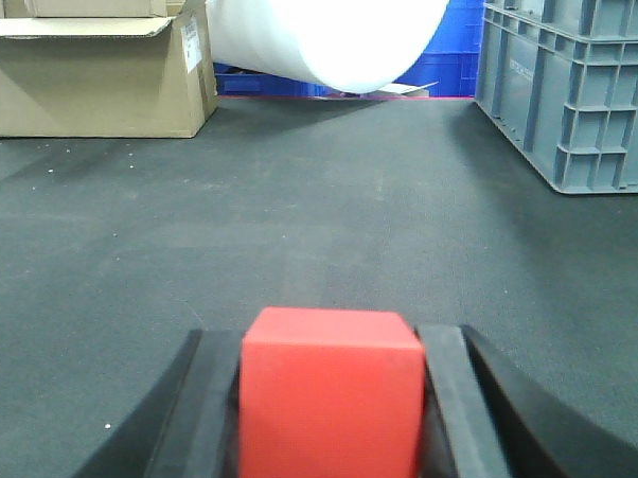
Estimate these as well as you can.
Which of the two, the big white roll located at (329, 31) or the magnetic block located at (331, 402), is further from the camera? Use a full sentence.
Out of the big white roll located at (329, 31) and the magnetic block located at (331, 402), the one further from the camera is the big white roll.
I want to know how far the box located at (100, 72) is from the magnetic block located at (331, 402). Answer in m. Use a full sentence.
The vector from the box located at (100, 72) to the magnetic block located at (331, 402) has a length of 1.115 meters.
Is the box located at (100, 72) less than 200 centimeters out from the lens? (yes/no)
Yes.
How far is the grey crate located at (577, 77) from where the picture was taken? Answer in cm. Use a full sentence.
The range from the camera to the grey crate located at (577, 77) is 72.5 centimeters.
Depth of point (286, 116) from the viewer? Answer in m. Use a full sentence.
From the lens, point (286, 116) is about 1.215 meters away.
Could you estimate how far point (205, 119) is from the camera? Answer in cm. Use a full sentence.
Seen from the camera, point (205, 119) lies at a depth of 119.4 centimeters.
